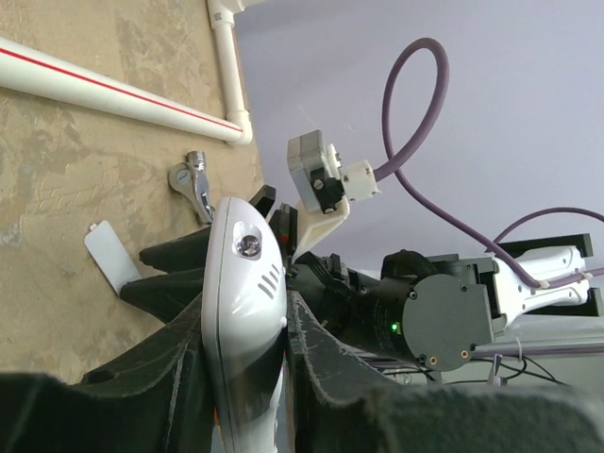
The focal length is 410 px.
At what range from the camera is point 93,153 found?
0.29 metres

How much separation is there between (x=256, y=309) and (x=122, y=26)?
1.157ft

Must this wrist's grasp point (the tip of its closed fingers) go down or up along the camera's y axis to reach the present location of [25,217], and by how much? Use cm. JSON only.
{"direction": "up", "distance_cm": 3.1}

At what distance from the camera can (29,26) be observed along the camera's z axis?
0.24 m

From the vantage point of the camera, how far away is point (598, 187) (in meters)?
0.75

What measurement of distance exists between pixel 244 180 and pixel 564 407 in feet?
2.04

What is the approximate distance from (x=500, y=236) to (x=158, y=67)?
659 millimetres

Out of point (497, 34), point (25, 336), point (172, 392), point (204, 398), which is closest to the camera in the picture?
point (172, 392)

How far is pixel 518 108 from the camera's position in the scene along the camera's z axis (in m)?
0.73

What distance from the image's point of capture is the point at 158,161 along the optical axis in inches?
14.83

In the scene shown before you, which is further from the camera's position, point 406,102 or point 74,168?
point 406,102

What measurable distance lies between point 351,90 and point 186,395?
742 millimetres

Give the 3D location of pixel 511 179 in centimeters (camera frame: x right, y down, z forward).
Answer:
(38.2, -8.5, 76.5)

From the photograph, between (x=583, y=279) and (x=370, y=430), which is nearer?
(x=370, y=430)

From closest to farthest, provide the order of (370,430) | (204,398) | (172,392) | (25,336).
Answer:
1. (370,430)
2. (172,392)
3. (204,398)
4. (25,336)

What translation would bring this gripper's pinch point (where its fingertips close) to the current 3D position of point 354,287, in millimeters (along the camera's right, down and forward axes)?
(55, 19, 149)

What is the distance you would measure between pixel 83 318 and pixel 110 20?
24.8 centimetres

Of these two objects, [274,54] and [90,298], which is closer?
[90,298]

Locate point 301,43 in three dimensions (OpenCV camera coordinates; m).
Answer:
(-0.002, -0.335, 0.746)

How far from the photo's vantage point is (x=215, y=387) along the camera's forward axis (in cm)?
10.1

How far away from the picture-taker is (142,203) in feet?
1.12

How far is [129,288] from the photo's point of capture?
285 mm

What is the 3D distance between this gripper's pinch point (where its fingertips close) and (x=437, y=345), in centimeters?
13.7

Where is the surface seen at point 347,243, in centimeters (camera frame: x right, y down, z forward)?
(9.0, 3.3, 82.3)

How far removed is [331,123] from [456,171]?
24.8 centimetres

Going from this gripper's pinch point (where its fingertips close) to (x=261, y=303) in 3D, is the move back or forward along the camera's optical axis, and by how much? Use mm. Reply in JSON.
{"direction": "back", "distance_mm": 50}

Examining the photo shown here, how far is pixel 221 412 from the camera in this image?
107 millimetres
